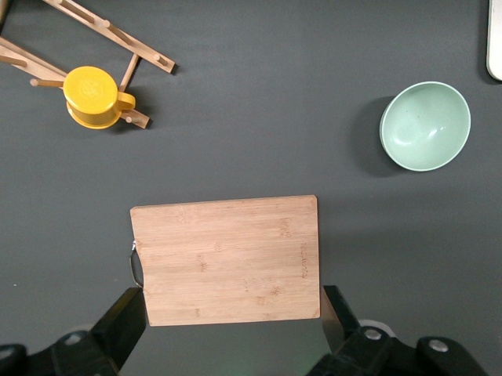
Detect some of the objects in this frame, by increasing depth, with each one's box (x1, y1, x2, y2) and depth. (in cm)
- yellow mug: [63, 67, 136, 129], 40.9 cm
- wooden mug rack: [0, 0, 176, 128], 44.8 cm
- light green bowl: [380, 81, 471, 172], 50.1 cm

